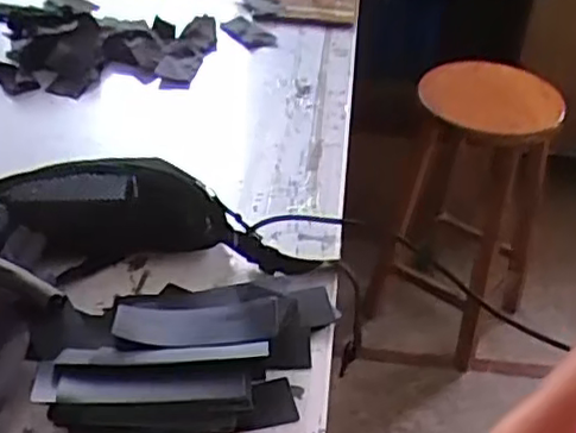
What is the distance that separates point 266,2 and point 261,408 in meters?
0.919

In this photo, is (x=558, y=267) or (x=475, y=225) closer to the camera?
(x=475, y=225)

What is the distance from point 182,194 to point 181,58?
0.441 metres

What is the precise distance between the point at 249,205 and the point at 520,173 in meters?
0.793

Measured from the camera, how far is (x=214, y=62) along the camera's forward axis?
117.9 centimetres

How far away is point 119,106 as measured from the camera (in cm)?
116.2

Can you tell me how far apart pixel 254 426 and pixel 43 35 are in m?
0.750

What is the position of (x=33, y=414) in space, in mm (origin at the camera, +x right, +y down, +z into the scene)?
(-215, 167, 623)

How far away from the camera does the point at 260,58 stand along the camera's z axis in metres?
1.219

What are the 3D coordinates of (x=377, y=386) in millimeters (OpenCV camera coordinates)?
(201, 382, 1663)

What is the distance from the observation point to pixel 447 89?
1.416m

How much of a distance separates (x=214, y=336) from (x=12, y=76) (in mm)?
644

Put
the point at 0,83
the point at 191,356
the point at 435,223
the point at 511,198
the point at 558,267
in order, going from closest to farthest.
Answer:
the point at 191,356 < the point at 0,83 < the point at 511,198 < the point at 435,223 < the point at 558,267

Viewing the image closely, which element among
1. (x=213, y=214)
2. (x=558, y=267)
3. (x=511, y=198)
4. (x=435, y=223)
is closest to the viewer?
(x=213, y=214)

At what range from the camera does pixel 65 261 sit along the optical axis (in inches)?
30.32

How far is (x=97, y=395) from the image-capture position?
1.957 ft

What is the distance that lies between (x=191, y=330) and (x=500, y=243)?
3.425 ft

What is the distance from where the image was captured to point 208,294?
726mm

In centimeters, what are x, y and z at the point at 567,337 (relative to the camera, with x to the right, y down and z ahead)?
(60.8, 26.3, 160.2)

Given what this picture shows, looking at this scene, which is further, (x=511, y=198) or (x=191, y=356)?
(x=511, y=198)

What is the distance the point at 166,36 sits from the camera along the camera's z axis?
4.022ft

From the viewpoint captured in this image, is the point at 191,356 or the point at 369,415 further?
the point at 369,415

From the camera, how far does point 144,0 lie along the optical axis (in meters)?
1.394
